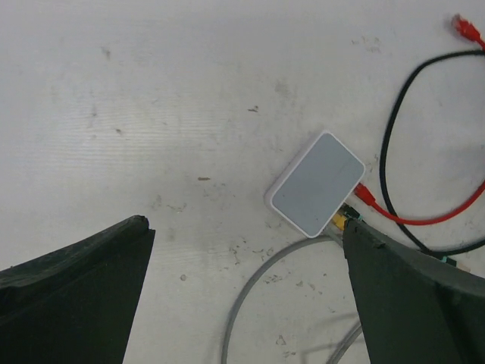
Q: which way would the red plug have to go, left or right, to be in the middle of the frame horizontally? Answer in JSON.
A: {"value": "left"}
Q: Measured from the camera's view, what's the offset of the red plug at 365,196 from the switch at 317,183 in left/right, up/down and forward/back? Answer in millimetres. Count left and up and forward as positive. Answer in JSON.
A: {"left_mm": -60, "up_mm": -15, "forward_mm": 23}
Q: Is the measured width of the switch below 200 mm? Answer in JSON.
A: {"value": true}
